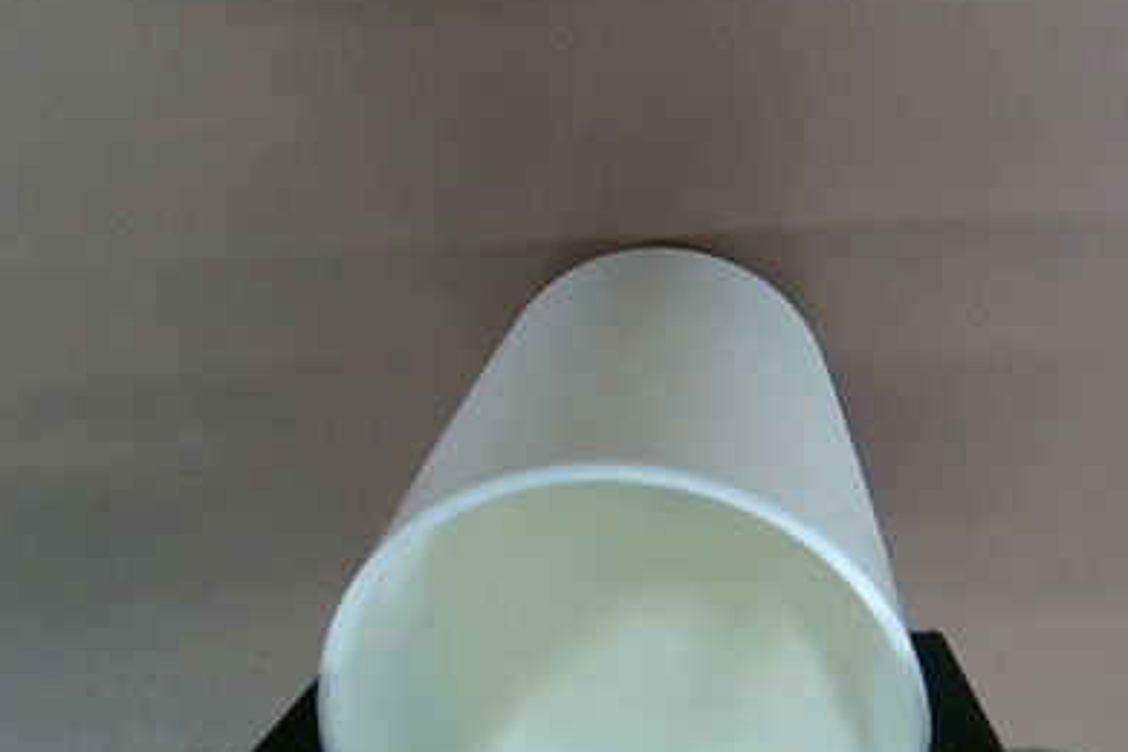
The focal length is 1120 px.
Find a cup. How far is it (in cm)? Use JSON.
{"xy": [626, 712], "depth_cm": 15.8}
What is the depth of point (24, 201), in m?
0.18
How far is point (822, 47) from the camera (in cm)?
17.2
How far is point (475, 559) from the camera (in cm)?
16.1
